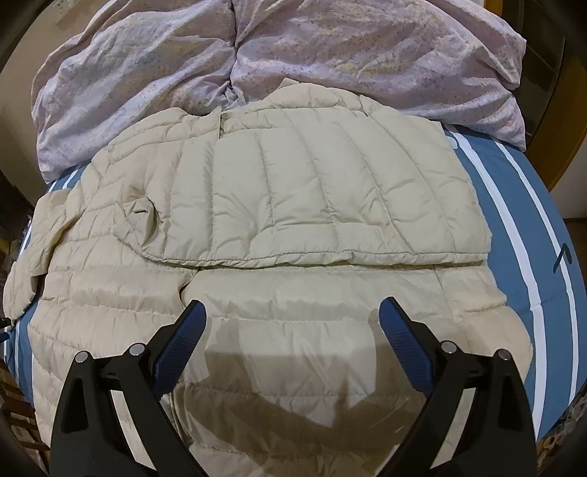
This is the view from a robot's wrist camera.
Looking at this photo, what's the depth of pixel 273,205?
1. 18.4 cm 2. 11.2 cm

1.

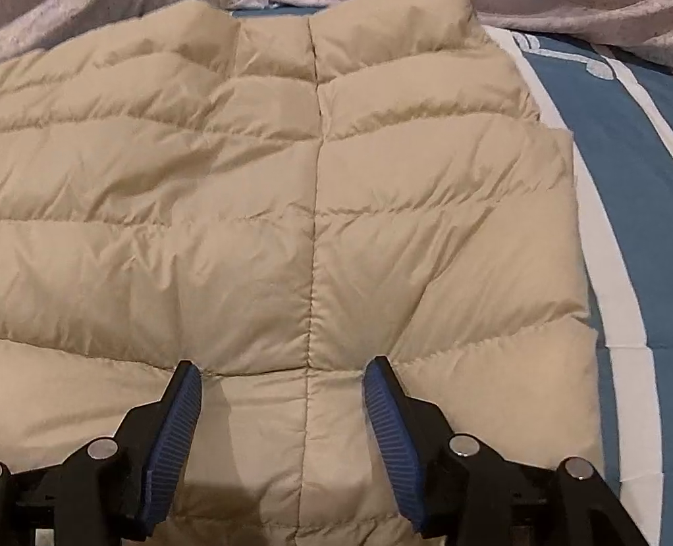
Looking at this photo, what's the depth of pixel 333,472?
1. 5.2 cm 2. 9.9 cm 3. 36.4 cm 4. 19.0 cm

2.

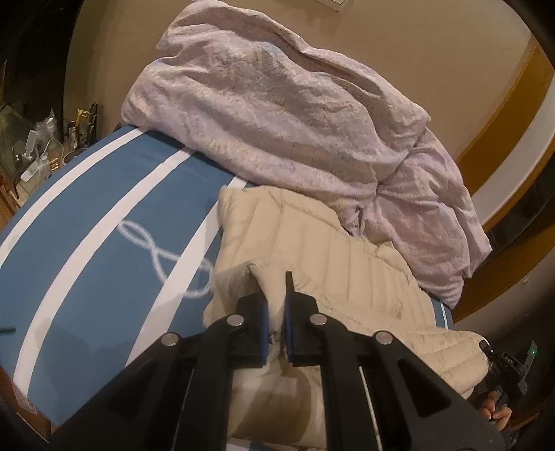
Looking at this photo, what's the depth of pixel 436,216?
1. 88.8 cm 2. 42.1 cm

2.

